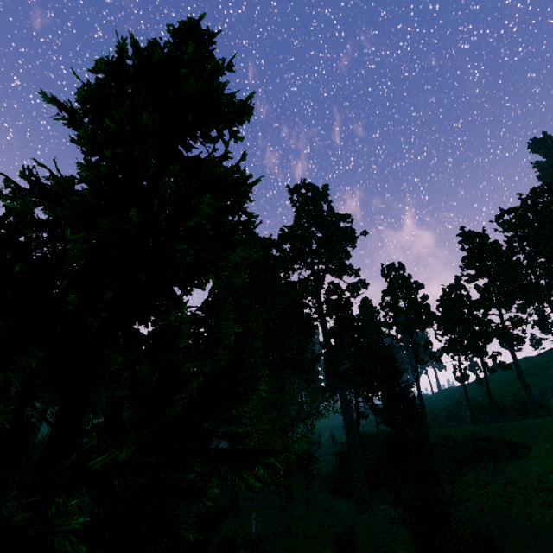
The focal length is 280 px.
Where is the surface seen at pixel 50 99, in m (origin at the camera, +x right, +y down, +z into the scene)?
(-4.65, -3.64, 5.69)

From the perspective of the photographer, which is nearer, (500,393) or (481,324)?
(481,324)

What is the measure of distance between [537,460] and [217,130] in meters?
42.2

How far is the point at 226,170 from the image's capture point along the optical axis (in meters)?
6.92

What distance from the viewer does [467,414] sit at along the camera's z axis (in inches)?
2165

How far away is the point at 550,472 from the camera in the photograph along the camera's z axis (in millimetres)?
26734

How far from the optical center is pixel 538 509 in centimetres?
2044

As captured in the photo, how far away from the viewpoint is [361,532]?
84.4 ft

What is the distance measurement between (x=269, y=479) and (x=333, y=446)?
8714 cm

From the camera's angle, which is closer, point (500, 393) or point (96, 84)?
point (96, 84)

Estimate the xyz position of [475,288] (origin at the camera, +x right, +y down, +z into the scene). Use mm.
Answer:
(32414, 1898, 45000)

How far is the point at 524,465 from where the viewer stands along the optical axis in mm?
28859

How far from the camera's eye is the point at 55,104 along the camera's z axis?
18.8ft

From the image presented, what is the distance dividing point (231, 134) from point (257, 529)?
123 ft

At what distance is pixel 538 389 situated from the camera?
50.5 m

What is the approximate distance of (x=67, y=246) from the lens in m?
2.87

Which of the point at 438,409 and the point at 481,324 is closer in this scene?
the point at 481,324

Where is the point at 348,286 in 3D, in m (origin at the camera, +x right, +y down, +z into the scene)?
(11.67, 1.61, 44.72)

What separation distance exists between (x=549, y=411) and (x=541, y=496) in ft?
115

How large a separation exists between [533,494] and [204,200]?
3249 centimetres

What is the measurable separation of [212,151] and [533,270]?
5710 centimetres

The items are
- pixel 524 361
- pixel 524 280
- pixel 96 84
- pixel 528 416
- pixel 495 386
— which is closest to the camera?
pixel 96 84

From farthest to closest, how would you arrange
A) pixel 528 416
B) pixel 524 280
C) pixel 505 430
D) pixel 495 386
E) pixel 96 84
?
pixel 495 386 > pixel 528 416 > pixel 524 280 > pixel 505 430 > pixel 96 84
